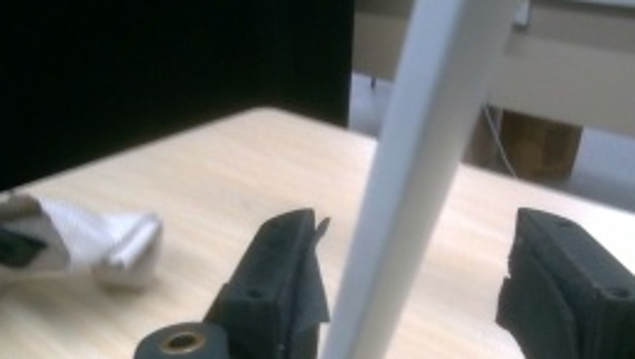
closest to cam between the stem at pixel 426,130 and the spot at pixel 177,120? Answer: stem at pixel 426,130
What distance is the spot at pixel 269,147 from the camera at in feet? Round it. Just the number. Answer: 2
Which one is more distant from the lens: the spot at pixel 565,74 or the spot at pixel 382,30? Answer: spot at pixel 382,30
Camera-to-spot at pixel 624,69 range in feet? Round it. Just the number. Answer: 5
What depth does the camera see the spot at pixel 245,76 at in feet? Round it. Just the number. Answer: 4
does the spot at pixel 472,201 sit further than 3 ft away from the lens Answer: No
